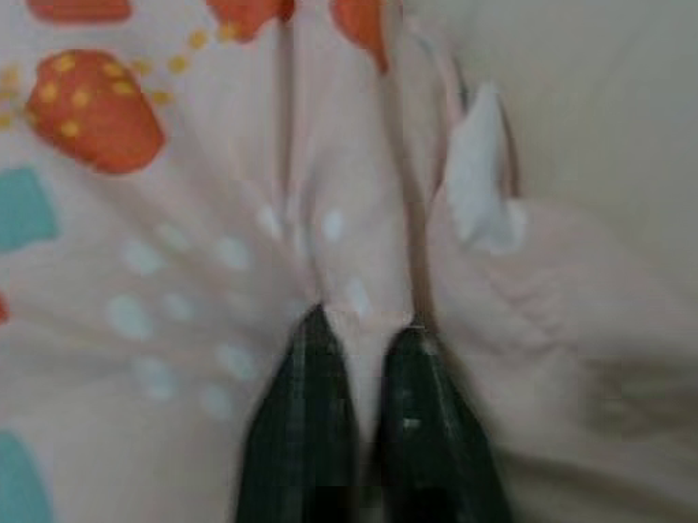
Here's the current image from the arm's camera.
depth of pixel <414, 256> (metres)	0.101
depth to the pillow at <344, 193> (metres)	0.099
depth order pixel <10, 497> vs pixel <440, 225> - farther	pixel <440, 225>
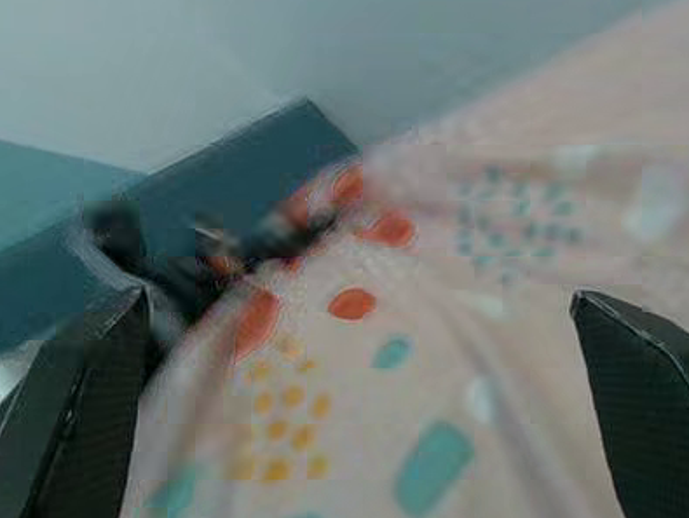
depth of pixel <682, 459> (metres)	0.086
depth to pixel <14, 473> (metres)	0.070
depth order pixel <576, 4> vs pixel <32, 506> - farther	pixel <576, 4>
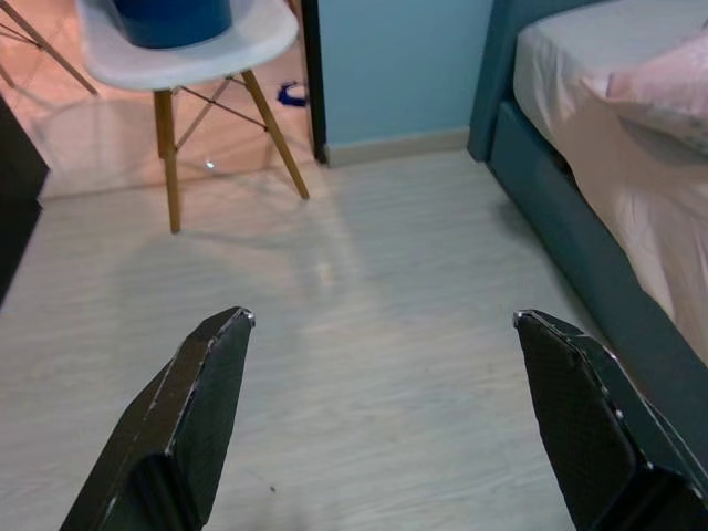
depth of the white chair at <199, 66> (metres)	0.821
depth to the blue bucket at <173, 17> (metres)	0.842
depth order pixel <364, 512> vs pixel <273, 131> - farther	pixel <273, 131>
